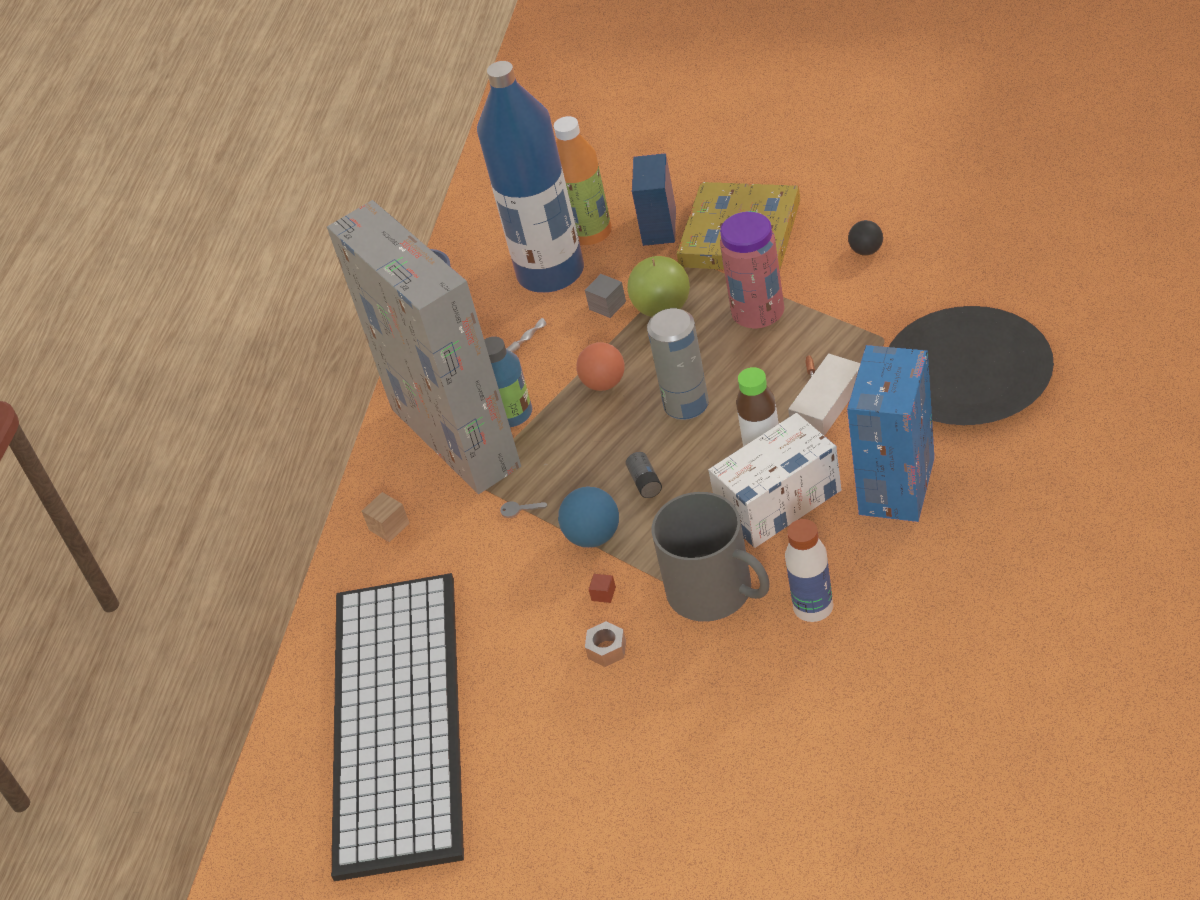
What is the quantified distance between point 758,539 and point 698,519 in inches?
3.07

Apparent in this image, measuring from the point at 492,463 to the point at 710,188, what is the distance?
0.516 meters

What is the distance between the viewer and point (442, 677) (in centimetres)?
202.3

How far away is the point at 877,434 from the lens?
1993 millimetres

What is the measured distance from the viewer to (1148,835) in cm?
178.2

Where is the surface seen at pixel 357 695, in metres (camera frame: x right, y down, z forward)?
(-0.254, 0.257, 2.029)

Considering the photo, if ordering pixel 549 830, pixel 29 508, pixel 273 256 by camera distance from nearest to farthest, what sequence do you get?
1. pixel 549 830
2. pixel 29 508
3. pixel 273 256

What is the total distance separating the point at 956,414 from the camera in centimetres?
215.8

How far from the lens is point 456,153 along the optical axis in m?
3.844

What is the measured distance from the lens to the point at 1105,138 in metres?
2.448

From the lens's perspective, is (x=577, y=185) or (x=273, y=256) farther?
(x=273, y=256)

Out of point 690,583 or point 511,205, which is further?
point 511,205

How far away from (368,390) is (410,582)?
4.392 ft

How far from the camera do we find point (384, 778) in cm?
194.8

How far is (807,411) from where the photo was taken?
2.177m

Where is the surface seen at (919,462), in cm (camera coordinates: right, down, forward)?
(33.6, 1.3, 204.1)

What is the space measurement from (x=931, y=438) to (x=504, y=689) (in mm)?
533
